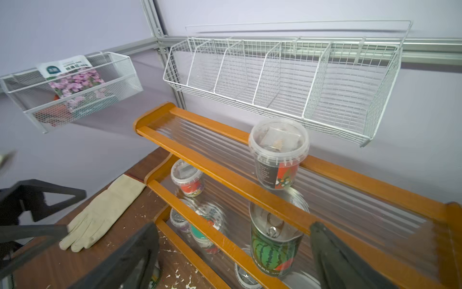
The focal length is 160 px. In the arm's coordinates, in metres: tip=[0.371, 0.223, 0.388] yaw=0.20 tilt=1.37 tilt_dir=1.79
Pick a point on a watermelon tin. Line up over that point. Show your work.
Watermelon tin: at (276, 238)
Going straight down, the gripper lands at: (242, 279)
Gap right in the picture ≈ 0.041 m
Gap up in the picture ≈ 0.039 m
Picture right, in the arm's axes = (cos(yaw), sin(yaw)) = (cos(0.20), sin(0.20)) = (0.980, 0.199)
Picture up, in the arm's axes = (-sin(yaw), cos(yaw)) = (-0.199, 0.980)
Move = gap right × picture right + gap up × picture up = 0.041 × (0.980, 0.199) + 0.039 × (-0.199, 0.980) = (0.032, 0.046) m
Goal = tip + move = (0.371, 0.223) + (0.032, 0.046) = (0.403, 0.269) m
Distance to move = √(0.032² + 0.046²) = 0.056 m
Lined up to begin with (within 0.02 m)? 0.056 ≥ 0.02, so no
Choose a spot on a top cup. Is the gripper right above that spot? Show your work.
Top cup: at (278, 137)
Going straight down, the gripper lands at: (242, 279)
Gap right in the picture ≈ 0.051 m
Gap up in the picture ≈ 0.112 m
Picture right, in the arm's axes = (cos(yaw), sin(yaw)) = (cos(0.20), sin(0.20)) = (0.980, 0.199)
Picture up, in the arm's axes = (-sin(yaw), cos(yaw)) = (-0.199, 0.980)
Move = gap right × picture right + gap up × picture up = 0.051 × (0.980, 0.199) + 0.112 × (-0.199, 0.980) = (0.028, 0.120) m
Goal = tip + move = (0.371, 0.223) + (0.028, 0.120) = (0.399, 0.343) m
Distance to move = √(0.028² + 0.120²) = 0.123 m
Lined up (within 0.02 m)? 0.123 ≥ 0.02, so no
